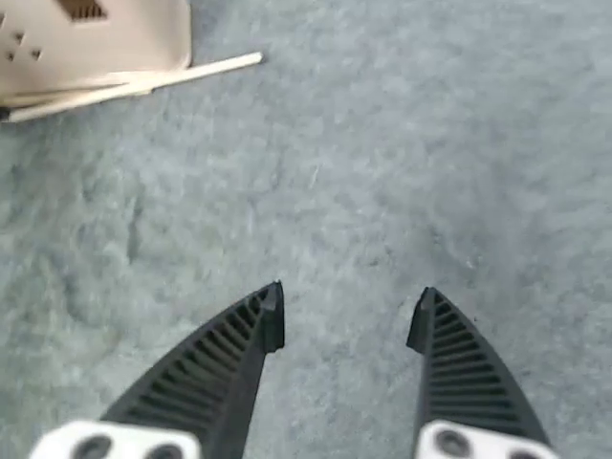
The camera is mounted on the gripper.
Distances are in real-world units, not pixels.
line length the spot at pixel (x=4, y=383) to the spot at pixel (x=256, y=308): 22 cm
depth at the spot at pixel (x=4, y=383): 25 cm
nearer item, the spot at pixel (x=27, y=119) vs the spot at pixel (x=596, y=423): the spot at pixel (x=596, y=423)
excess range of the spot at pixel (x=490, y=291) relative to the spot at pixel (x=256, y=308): 13 cm
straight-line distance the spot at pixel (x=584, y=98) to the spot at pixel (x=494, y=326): 16 cm
